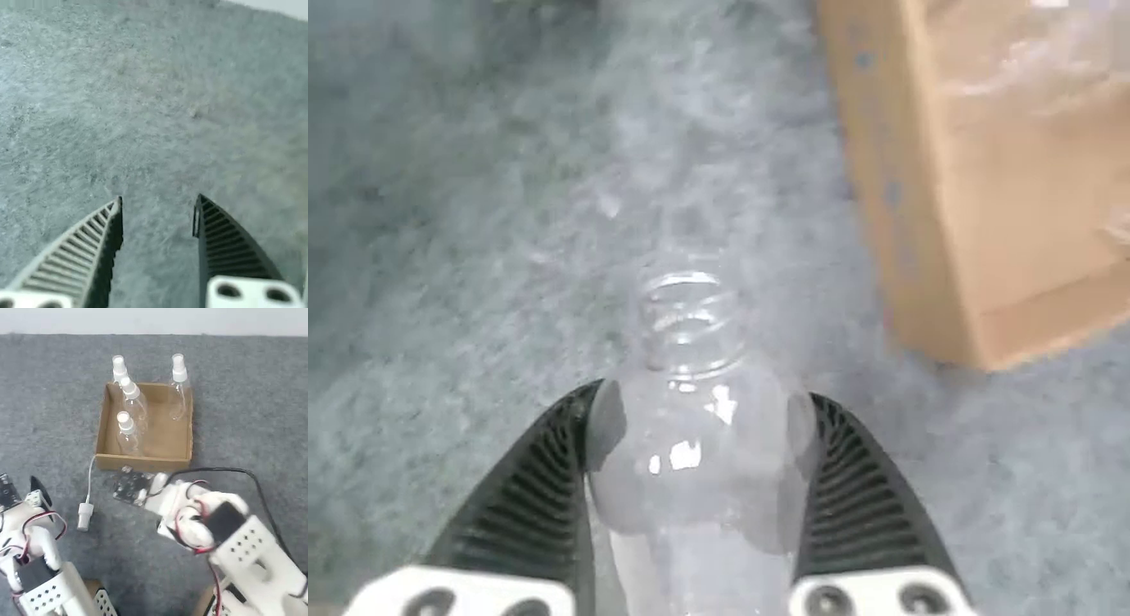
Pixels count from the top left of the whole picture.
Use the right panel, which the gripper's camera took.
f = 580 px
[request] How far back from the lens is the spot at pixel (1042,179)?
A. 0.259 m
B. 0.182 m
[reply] A
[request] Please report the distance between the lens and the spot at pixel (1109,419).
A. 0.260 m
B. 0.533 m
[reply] A
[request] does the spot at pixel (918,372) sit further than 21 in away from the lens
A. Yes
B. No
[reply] B
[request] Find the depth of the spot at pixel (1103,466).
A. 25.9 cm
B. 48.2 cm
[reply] A
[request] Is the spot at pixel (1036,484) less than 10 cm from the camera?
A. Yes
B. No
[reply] B
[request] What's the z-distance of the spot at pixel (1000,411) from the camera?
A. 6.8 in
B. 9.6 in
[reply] B
